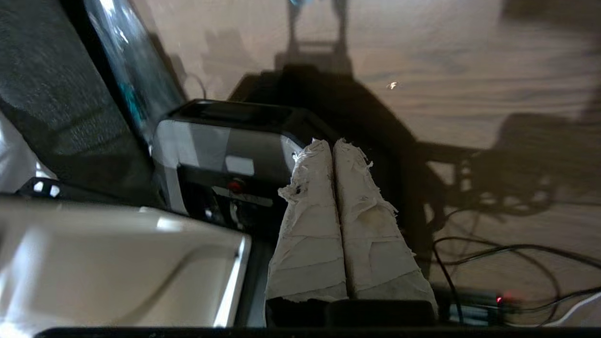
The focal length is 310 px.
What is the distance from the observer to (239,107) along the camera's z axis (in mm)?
569

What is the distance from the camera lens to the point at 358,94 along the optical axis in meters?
0.619

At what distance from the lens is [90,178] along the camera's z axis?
775 mm

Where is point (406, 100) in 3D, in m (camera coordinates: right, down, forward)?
(0.202, -0.130, 0.587)

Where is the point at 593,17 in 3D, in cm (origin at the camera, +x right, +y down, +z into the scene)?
(39.1, -20.2, 40.7)

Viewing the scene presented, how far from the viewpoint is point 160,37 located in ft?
2.445

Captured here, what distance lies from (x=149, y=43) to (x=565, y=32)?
2.695 feet

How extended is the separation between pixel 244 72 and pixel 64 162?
46.7 cm

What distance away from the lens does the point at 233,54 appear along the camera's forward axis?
2.250ft

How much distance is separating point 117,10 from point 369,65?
0.598 meters

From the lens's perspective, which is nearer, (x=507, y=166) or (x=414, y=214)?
(x=507, y=166)

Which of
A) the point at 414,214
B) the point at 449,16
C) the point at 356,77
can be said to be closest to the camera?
the point at 449,16

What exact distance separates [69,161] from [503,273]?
42.58 inches

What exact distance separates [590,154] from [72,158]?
3.429 ft

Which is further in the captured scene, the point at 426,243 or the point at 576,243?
the point at 426,243

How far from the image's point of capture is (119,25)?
734mm

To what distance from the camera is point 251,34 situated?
63.9cm

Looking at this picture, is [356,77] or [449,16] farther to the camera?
[356,77]

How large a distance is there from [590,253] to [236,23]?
2.811 feet

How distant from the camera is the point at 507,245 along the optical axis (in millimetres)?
691

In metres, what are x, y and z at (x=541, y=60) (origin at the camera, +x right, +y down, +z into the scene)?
(0.363, -0.164, 0.458)

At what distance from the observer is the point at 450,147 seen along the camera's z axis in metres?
0.604

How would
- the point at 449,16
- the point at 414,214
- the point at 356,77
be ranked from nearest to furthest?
the point at 449,16 → the point at 356,77 → the point at 414,214
